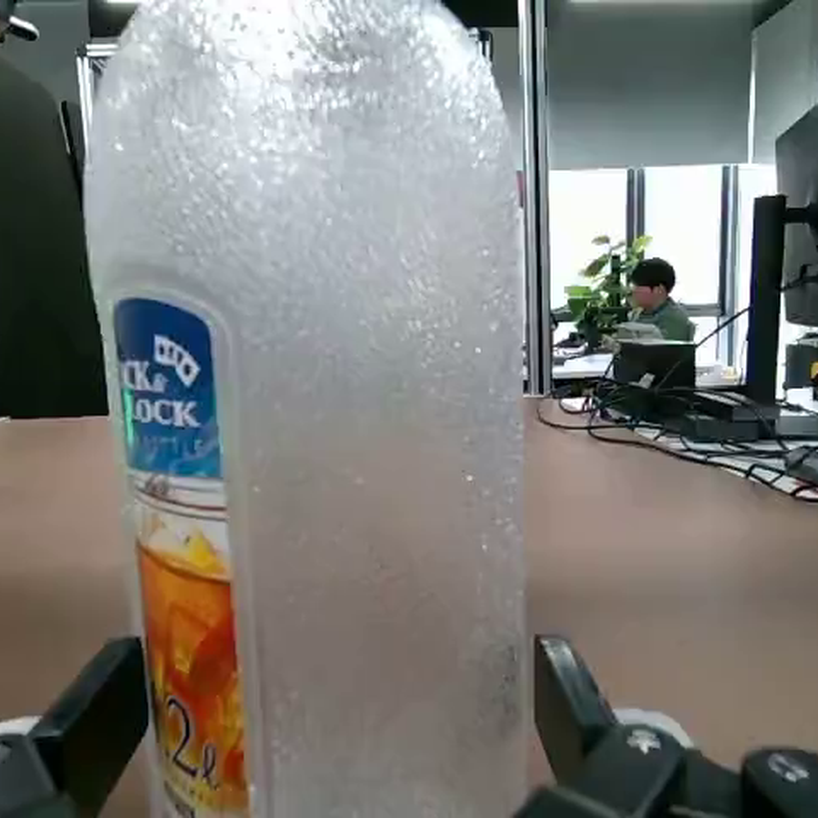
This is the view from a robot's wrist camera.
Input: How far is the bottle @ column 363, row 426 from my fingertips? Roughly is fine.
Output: About 0.07 m
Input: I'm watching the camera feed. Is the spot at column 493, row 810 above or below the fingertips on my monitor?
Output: Below
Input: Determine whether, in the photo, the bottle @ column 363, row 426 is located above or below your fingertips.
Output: Above
